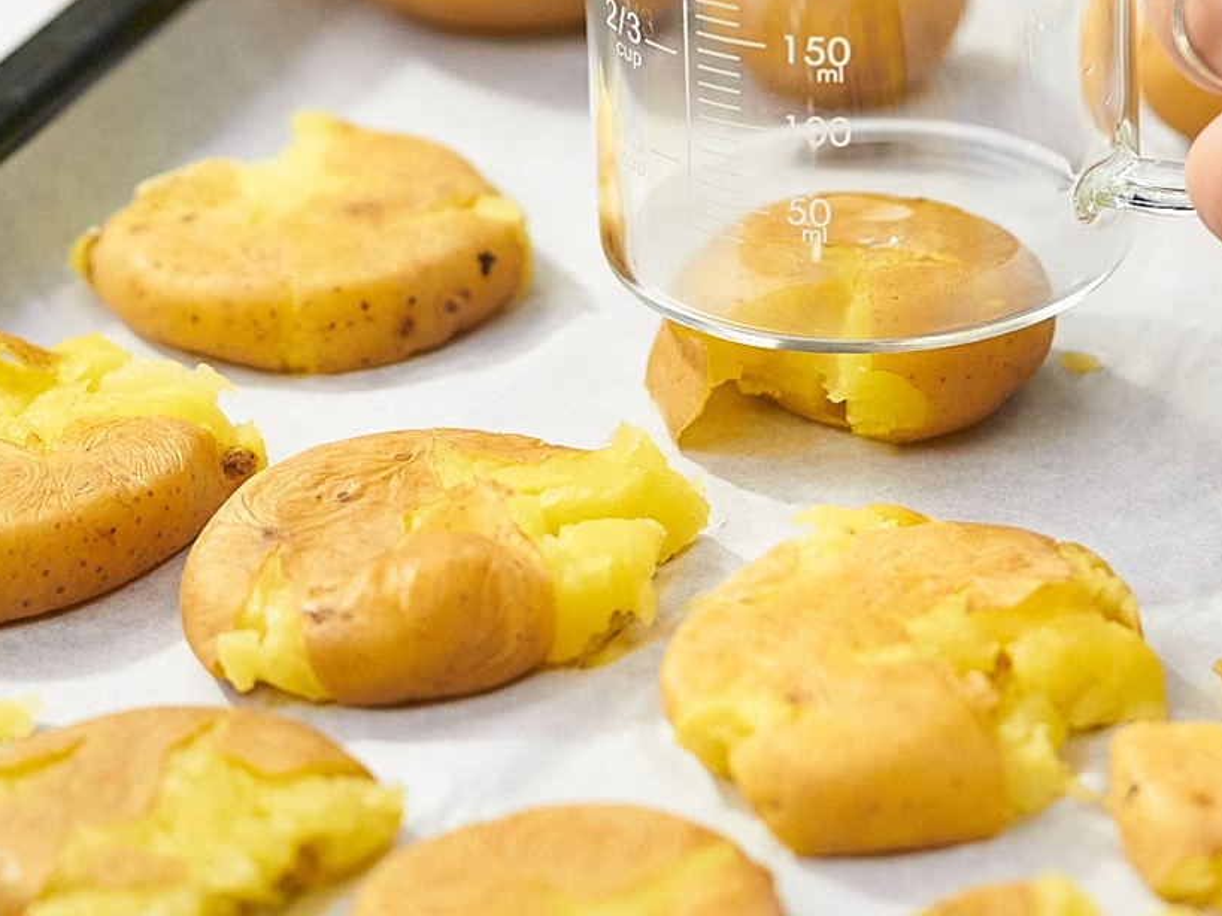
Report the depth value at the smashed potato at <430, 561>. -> 506 millimeters.
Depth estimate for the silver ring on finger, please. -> 495 millimeters.
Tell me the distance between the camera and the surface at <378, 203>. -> 599 millimeters.
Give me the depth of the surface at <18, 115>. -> 610 millimeters.
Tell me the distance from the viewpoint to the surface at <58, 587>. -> 523 millimeters.
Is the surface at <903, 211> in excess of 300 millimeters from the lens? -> Yes.
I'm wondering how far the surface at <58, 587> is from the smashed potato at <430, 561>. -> 57 millimeters.
